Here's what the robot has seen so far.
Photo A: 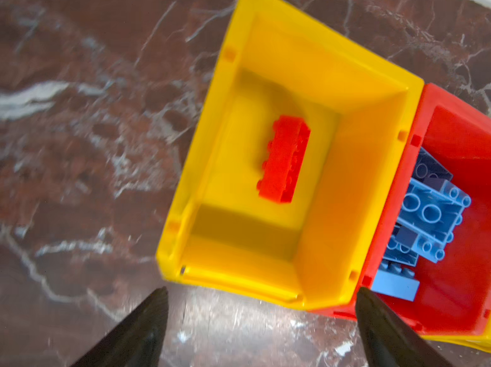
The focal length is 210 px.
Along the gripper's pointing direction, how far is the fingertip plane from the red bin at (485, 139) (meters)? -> approx. 0.087 meters
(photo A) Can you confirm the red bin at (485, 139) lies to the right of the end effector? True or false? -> true
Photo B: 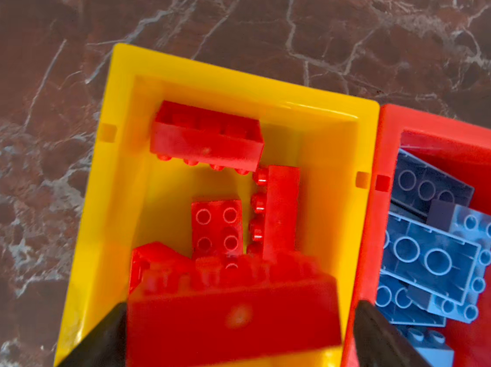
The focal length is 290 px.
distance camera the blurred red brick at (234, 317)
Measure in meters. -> approx. 0.086 meters
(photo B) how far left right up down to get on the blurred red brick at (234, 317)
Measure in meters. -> left by 0.002 meters / up by 0.009 meters
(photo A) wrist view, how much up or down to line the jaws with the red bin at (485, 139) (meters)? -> up by 0.043 meters
